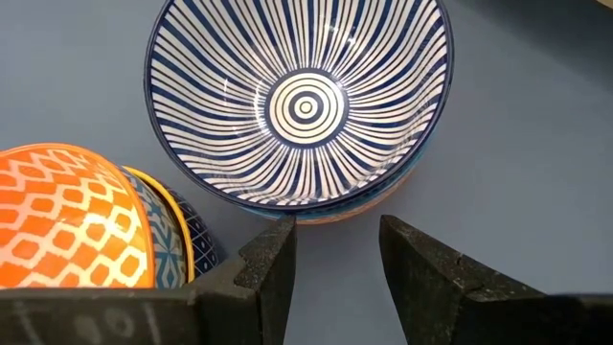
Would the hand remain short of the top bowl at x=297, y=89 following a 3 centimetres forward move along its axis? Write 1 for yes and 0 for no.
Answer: 1
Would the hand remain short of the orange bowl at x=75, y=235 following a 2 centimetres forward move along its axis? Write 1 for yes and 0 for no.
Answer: 1
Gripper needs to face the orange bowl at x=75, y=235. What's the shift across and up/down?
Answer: left by 13.4 centimetres and down by 3.1 centimetres
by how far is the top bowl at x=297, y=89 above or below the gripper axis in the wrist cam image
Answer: up by 3.9 centimetres
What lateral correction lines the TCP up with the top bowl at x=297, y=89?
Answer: left by 1.8 centimetres
